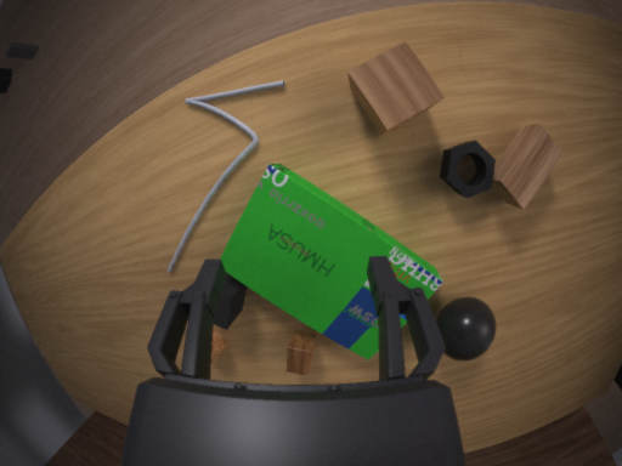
Could you tell me how far apart the box at (317, 259) and the cube at (394, 87) really are? [centimeters] Roughly is fine. Approx. 13 cm.
Find the depth of the block at (300, 352). [centimeters] Roughly is fine. Approx. 23 cm.
From the camera's point of view, which is nearer: the cube at (394, 87) or the ball at (467, 328)? The cube.
Is the surface at (328, 305) less than 50 cm from the camera? Yes.
Depth reading at the surface at (535, 77)? [centimeters] Roughly is fine. Approx. 15 cm.
The nut at (480, 174): less than 35 cm from camera? Yes.
depth check: the surface at (448, 145) beyond the surface at (111, 33)? No.
